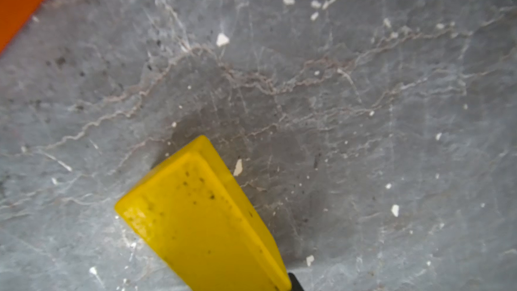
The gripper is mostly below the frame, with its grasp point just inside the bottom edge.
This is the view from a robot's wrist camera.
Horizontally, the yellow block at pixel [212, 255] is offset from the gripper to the left.
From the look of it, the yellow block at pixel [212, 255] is 6 cm from the camera.
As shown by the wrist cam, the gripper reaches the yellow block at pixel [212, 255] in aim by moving up.
